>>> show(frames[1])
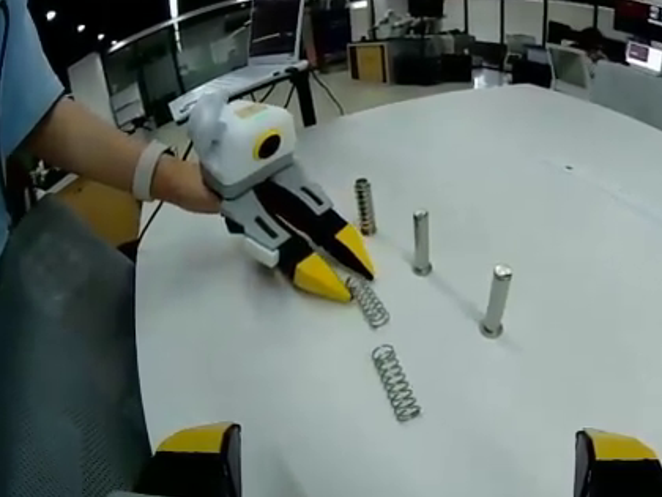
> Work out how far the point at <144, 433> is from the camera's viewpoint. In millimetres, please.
234
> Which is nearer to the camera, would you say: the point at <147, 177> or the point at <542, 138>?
point at <147, 177>
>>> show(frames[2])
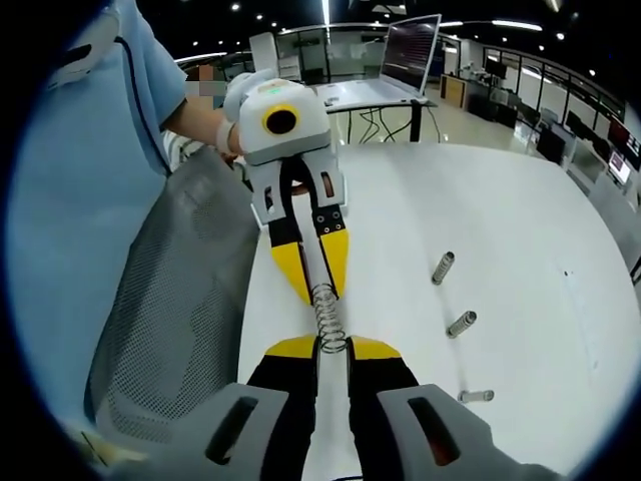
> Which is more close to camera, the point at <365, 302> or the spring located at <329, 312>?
spring located at <329, 312>
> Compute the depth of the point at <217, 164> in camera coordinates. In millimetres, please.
317
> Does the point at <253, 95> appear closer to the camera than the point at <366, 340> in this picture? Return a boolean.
false
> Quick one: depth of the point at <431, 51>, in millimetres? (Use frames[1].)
4131
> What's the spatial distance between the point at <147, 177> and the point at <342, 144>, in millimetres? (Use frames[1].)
366
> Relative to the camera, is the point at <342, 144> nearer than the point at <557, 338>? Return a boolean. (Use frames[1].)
false
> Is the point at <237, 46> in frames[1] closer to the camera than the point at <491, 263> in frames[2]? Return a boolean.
false
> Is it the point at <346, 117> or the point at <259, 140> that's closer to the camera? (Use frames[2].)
point at <259, 140>
